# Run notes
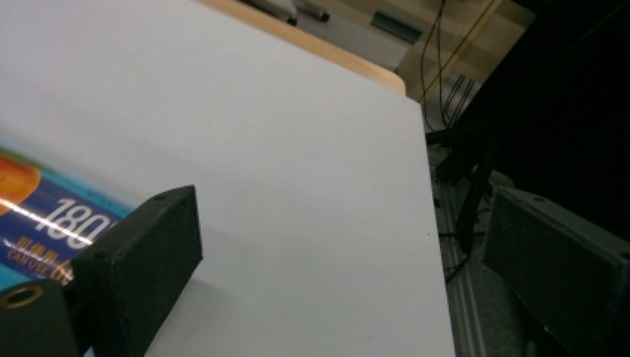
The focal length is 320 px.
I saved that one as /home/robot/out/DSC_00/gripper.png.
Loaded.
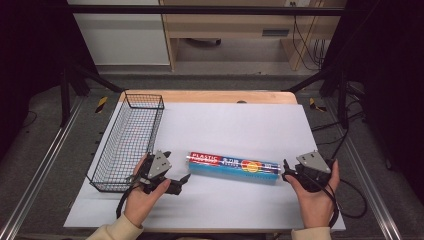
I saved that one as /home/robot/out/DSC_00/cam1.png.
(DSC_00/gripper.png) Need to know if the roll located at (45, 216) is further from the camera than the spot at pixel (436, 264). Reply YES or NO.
NO
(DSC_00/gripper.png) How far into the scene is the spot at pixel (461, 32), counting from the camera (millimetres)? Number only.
1250
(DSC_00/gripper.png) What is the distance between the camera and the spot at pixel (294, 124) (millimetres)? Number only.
290
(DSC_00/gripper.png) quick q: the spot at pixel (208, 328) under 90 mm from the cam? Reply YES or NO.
NO
